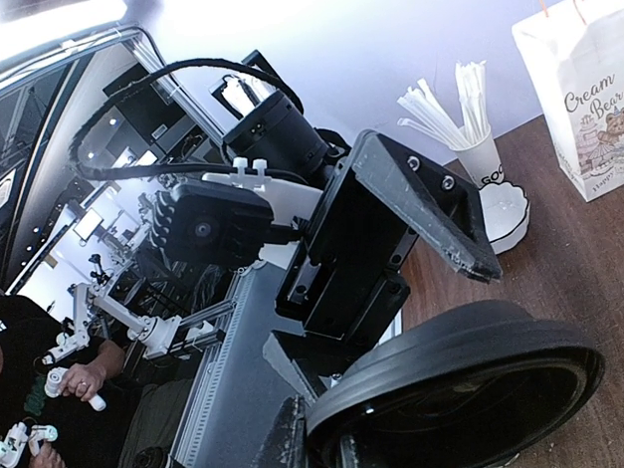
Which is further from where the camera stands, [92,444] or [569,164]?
[92,444]

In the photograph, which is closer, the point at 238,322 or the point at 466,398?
the point at 466,398

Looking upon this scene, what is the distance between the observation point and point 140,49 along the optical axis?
25.03 inches

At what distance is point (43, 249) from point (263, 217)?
12.962 ft

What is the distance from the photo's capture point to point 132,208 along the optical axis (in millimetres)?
3386

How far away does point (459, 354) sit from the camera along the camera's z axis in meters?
0.056

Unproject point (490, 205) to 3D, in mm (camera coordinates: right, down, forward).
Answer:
(307, -49, 526)

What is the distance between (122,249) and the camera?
3.303 meters

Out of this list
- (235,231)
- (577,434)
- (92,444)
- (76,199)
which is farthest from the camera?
(76,199)

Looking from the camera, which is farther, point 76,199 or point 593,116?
point 76,199

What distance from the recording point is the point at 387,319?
19.4 cm

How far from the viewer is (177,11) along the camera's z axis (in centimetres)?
60.6

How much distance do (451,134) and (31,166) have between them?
372.5cm

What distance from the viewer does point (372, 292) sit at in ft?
0.626

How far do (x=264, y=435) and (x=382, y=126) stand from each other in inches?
27.80

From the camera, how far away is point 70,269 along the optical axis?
3.027 m

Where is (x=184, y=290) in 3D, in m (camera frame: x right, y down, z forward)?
(-1.321, 0.583, 3.309)

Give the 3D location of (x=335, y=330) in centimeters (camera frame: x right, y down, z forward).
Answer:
(1.4, 5.8, 20.0)

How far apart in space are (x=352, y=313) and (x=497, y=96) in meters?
0.719

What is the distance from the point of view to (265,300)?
0.847 m

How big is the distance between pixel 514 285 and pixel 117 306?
1.036 metres

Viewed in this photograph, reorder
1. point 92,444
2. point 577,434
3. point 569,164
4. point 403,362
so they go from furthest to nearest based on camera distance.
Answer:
point 92,444
point 569,164
point 577,434
point 403,362

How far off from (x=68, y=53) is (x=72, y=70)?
2648mm
